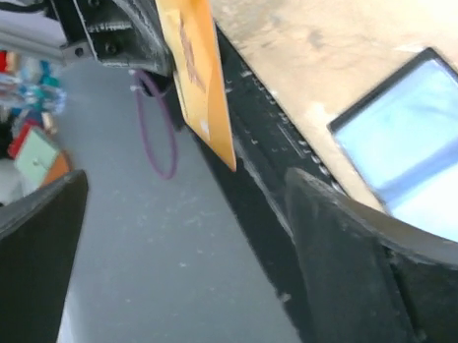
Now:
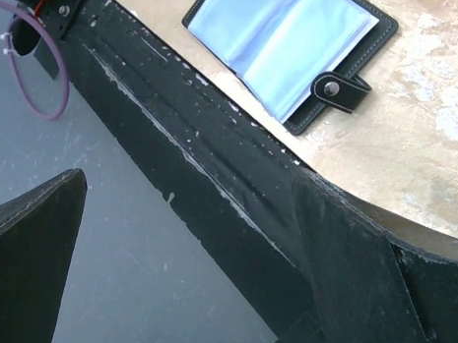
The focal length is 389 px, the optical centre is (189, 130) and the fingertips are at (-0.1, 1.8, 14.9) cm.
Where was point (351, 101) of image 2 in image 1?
out of view
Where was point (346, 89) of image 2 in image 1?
out of view
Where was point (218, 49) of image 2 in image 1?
[366, 172]
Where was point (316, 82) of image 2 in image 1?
out of view
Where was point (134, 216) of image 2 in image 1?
[242, 299]
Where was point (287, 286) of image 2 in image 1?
out of view
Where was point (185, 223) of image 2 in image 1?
[296, 330]
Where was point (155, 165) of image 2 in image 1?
[272, 259]
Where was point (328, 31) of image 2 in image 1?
out of view
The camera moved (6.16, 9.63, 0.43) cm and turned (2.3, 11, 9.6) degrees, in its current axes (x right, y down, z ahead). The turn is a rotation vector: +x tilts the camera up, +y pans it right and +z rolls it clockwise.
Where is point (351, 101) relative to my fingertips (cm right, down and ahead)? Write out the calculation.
Same point in image 1: out of view, so can't triangulate
Estimated depth: about 25.5 cm
Right of the camera = (x - centre x) * depth / focal length = (351 - 189) * 25.5 / 389 = 10.6 cm
Down from the camera = (y - centre y) * depth / focal length = (101 - 130) * 25.5 / 389 = -1.9 cm
Offset = (right, down, depth) - fingertips = (10.6, -1.9, 25.5) - (-0.1, 1.8, 14.9) = (10.7, -3.7, 10.6) cm
If I closed now, would that point be between the fingertips? no
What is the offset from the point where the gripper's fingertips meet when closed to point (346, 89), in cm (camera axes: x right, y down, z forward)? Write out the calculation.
Same point in image 1: out of view, so can't triangulate
Estimated depth: about 24.9 cm
Right of the camera = (x - centre x) * depth / focal length = (346 - 189) * 24.9 / 389 = 10.0 cm
Down from the camera = (y - centre y) * depth / focal length = (89 - 130) * 24.9 / 389 = -2.6 cm
Offset = (right, down, depth) - fingertips = (10.0, -2.6, 24.9) - (-0.1, 1.8, 14.9) = (10.1, -4.4, 10.0) cm
If I closed now, would that point be between the fingertips? no
